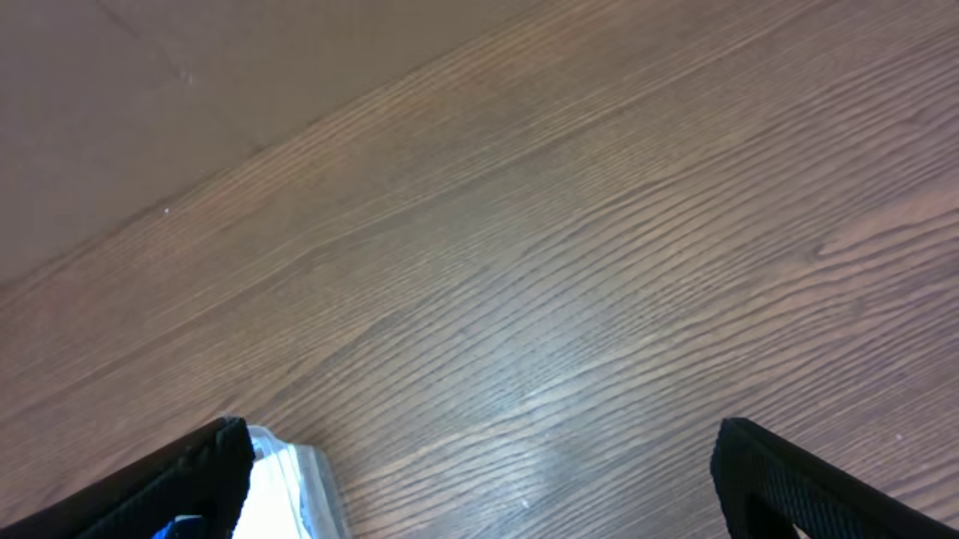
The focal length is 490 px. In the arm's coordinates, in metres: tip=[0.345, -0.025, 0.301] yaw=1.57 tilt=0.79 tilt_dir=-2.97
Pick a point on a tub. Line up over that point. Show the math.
Tub: at (291, 478)
Spot straight below the gripper: (546, 445)
Gap right in the image: about -0.191 m
Gap up in the image: about -0.025 m
Image right, in the arm's axes = (cos(yaw), sin(yaw)) = (cos(1.57), sin(1.57)) = (0.001, 1.000)
Image up, in the arm's axes = (-sin(yaw), cos(yaw)) = (-1.000, 0.001)
Move = gap right * image right + gap up * image up = -0.191 * (0.001, 1.000) + (-0.025) * (-1.000, 0.001) = (0.025, -0.191) m
Target = tip + move = (0.345, -0.025) + (0.025, -0.191) = (0.370, -0.216) m
Length of the move = sqrt(0.025^2 + (-0.191)^2) = 0.193 m
Lined up to begin with (within 0.02 m)? 0.193 >= 0.02, so no
